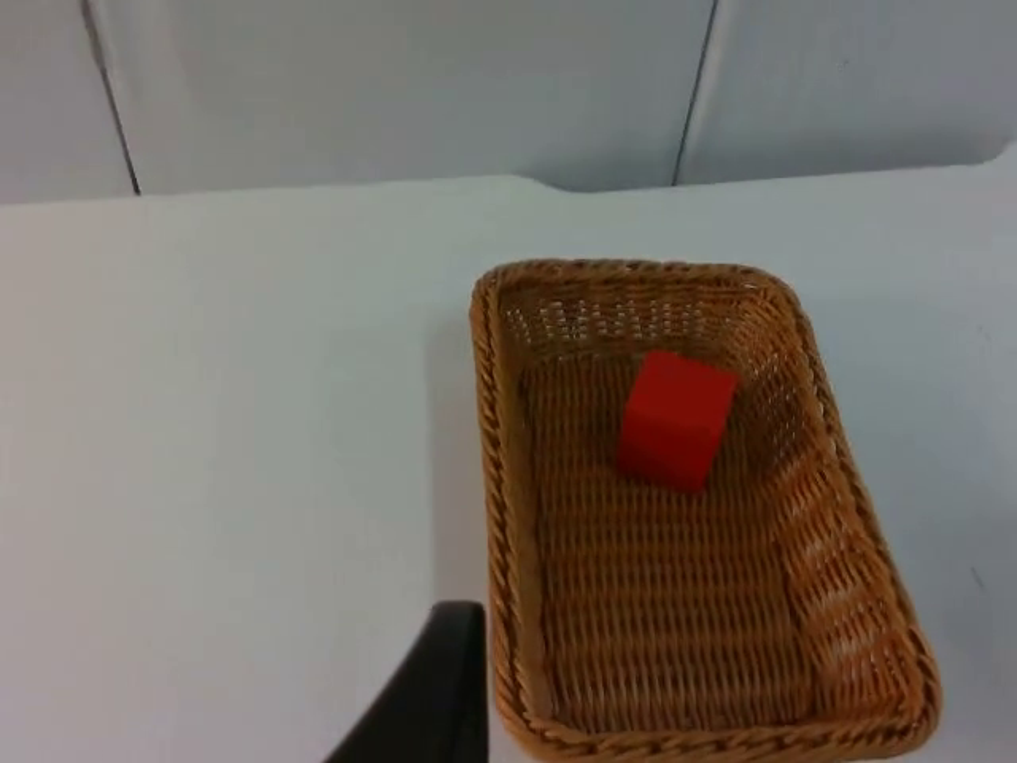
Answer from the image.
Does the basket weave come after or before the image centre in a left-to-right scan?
after

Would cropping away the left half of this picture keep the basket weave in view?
yes

